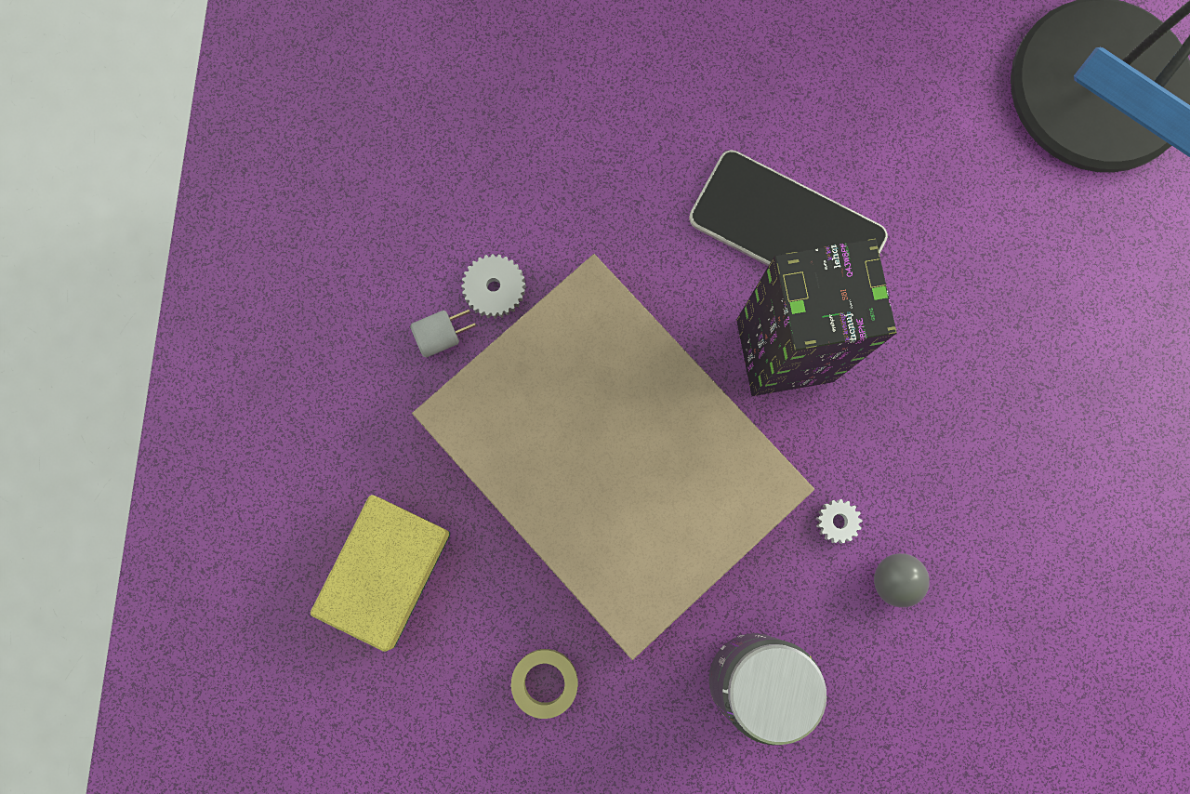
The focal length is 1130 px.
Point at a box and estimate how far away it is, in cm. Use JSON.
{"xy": [613, 455], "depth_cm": 89.4}
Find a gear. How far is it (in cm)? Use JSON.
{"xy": [487, 275], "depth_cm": 94.7}
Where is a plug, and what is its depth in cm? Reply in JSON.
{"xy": [437, 332], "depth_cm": 93.2}
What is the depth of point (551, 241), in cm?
96.4
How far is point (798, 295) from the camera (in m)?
0.758
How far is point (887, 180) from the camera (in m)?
0.976
